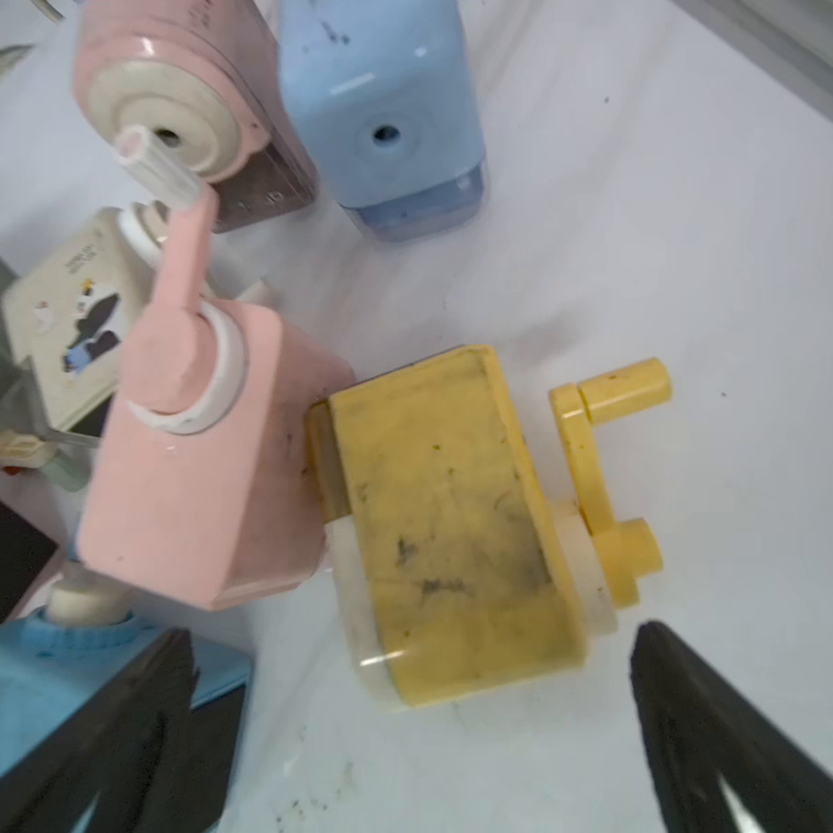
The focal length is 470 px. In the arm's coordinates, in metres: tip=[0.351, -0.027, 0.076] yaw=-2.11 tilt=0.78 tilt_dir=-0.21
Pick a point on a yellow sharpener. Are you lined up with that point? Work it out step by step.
Yellow sharpener: pixel (448, 518)
Where the gripper would land, going straight down: (430, 645)
Offset right in the image: about 0.006 m
Offset up in the image: about 0.028 m
Image right, in the arm's axes = (cos(yaw), sin(yaw)) = (cos(-2.11), sin(-2.11)) = (-0.513, -0.858)
Image up, in the arm's axes = (-sin(yaw), cos(yaw)) = (0.858, -0.513)
Move = offset right * image right + offset up * image up = 0.006 * (-0.513, -0.858) + 0.028 * (0.858, -0.513) = (0.021, -0.020) m
New position = tip + move = (0.351, -0.027) + (0.021, -0.020) = (0.372, -0.047) m
Length of the move = sqrt(0.021^2 + (-0.020)^2) = 0.029 m
Lined up (within 0.02 m)? 0.029 >= 0.02, so no
